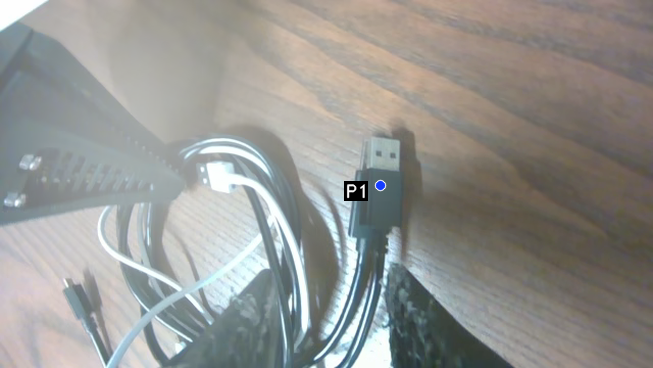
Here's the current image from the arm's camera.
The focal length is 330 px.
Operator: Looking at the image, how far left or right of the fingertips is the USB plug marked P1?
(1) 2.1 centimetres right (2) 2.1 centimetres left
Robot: (1)
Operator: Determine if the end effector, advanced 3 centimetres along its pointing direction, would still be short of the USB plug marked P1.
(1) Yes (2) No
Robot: (1)
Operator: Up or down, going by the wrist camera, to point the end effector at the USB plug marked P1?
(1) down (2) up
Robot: (2)
